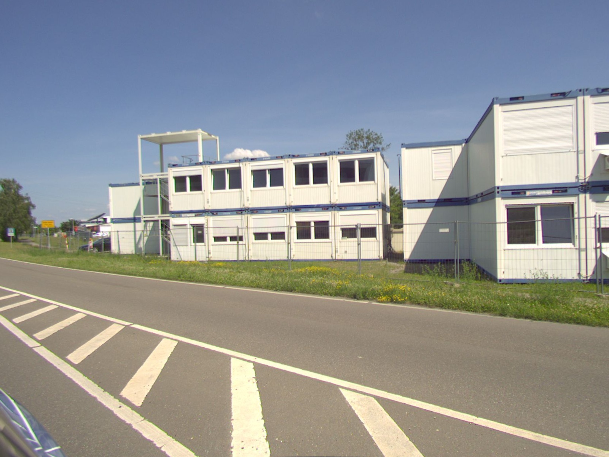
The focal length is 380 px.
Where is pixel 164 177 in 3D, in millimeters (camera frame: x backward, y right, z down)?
(-26678, -9624, -3434)

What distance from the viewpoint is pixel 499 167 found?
11.3 meters

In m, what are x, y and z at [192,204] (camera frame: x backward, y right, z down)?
(-21.96, -6.35, -1.34)

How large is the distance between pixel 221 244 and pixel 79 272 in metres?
7.00

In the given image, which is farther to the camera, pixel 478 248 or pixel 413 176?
pixel 413 176

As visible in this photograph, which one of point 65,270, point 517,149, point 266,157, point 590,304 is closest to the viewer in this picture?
point 590,304

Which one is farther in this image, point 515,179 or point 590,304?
point 515,179

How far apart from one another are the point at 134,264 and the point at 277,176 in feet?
36.8

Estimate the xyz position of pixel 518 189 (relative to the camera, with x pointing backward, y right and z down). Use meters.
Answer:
(-11.23, 6.52, -1.14)

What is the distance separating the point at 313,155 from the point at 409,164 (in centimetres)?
500

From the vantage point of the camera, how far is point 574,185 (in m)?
10.8

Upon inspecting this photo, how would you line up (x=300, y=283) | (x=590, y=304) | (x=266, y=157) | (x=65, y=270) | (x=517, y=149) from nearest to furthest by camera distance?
1. (x=590, y=304)
2. (x=300, y=283)
3. (x=517, y=149)
4. (x=65, y=270)
5. (x=266, y=157)

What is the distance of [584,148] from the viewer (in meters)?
10.7

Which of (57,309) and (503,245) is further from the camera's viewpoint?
(503,245)

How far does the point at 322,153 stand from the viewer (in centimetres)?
1973

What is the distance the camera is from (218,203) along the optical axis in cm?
2153

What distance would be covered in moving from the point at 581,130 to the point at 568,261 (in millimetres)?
3749

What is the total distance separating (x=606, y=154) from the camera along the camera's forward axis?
34.5ft

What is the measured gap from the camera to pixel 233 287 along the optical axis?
10.7 m

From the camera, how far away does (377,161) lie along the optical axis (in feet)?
62.1

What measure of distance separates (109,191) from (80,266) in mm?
14629

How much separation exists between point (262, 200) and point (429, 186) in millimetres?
8728

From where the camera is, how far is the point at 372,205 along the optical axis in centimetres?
1910
